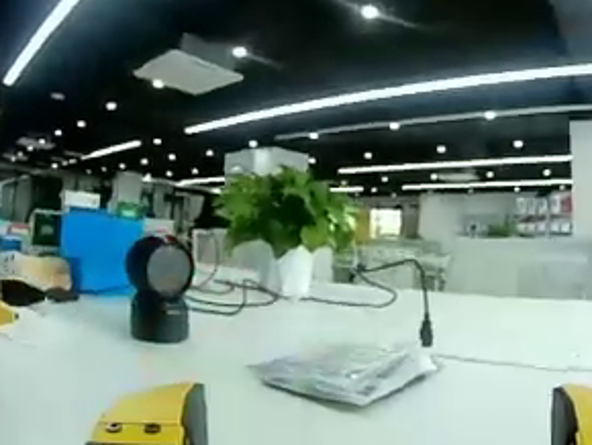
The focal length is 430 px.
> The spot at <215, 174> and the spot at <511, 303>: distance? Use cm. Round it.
513
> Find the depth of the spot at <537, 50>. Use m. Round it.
3.26
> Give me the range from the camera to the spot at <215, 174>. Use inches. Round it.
224
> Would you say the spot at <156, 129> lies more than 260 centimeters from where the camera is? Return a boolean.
true
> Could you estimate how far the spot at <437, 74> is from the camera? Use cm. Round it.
405
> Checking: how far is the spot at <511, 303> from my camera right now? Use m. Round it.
0.87
